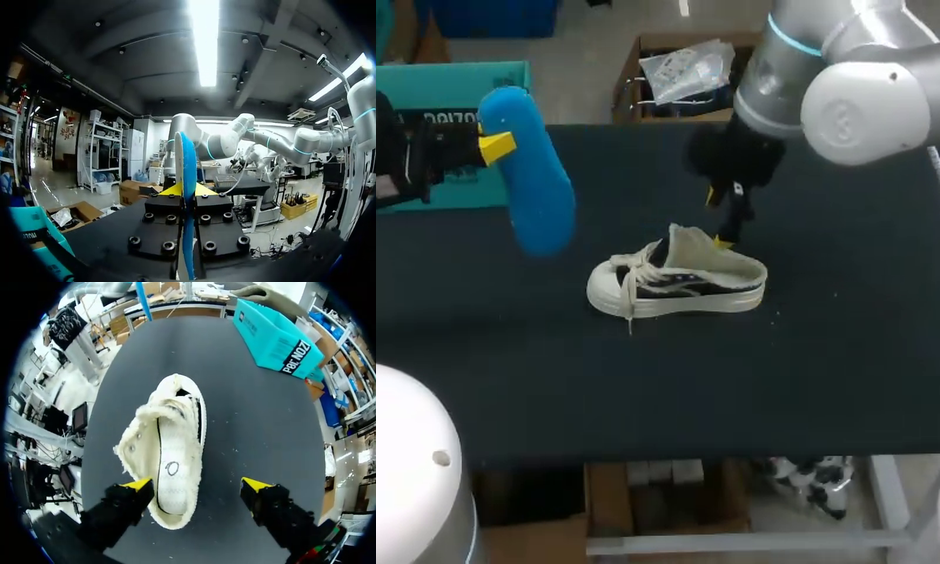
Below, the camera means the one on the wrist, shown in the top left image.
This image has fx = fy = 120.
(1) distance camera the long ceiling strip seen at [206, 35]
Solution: 45.4 inches
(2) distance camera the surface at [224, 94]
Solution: 166.2 inches
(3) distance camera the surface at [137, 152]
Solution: 173.1 inches
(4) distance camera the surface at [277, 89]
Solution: 131.1 inches
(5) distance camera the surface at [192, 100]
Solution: 193.1 inches
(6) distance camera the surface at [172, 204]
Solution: 2.9 inches
